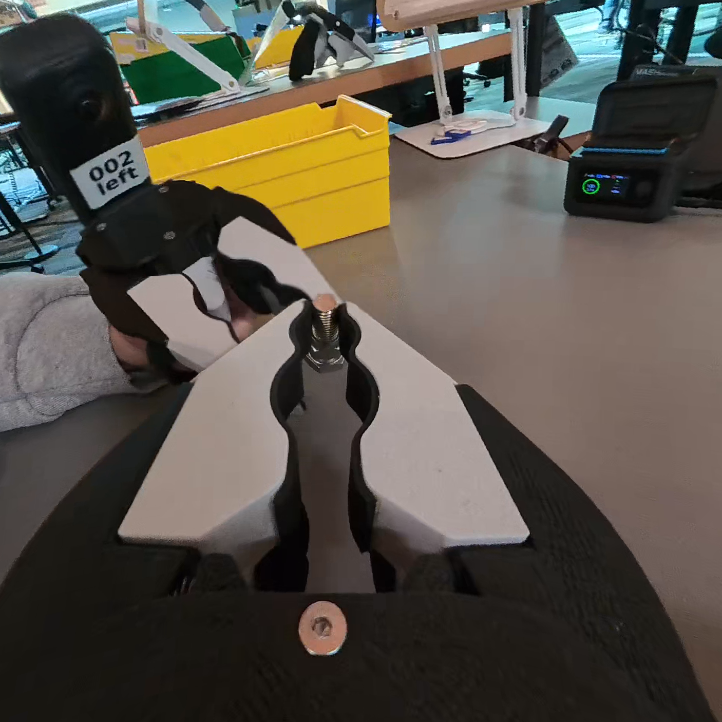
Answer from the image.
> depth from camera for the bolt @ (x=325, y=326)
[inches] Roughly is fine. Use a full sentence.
The bolt @ (x=325, y=326) sits 5 inches from the camera.
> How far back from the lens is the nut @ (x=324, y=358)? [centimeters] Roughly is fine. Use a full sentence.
Measured from the camera, the nut @ (x=324, y=358) is 15 centimeters away.
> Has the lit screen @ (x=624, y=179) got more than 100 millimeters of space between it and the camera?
yep
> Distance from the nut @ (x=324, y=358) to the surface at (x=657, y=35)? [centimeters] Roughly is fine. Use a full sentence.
The actual distance between the surface at (x=657, y=35) and the nut @ (x=324, y=358) is close to 270 centimeters.
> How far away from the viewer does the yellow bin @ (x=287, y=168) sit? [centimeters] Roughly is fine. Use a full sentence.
The estimated depth of the yellow bin @ (x=287, y=168) from the camera is 35 centimeters.
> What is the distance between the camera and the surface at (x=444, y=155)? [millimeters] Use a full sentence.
The depth of the surface at (x=444, y=155) is 560 millimeters.
